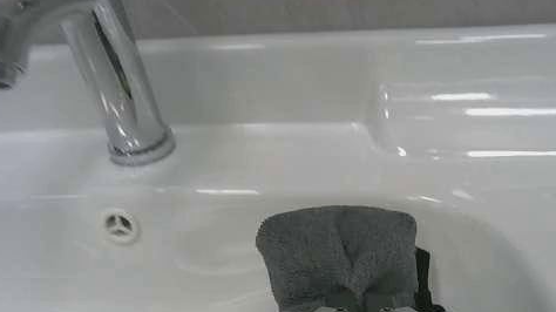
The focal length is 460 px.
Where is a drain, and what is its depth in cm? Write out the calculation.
Location: (120, 223)
Opposite edges: (103, 226), (139, 226)
Span in the image = 139 - 103 = 36 px
Actual span ≈ 2.6 cm
Distance from the camera = focal length × actual span / span in the image = 460 × 2.6 / 36 = 33.2 cm
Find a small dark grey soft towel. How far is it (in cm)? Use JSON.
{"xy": [336, 255], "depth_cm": 21.8}
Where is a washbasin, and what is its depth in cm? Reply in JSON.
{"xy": [544, 151], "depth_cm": 31.1}
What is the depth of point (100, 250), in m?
0.33
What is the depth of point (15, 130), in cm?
38.2
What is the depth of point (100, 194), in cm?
31.7
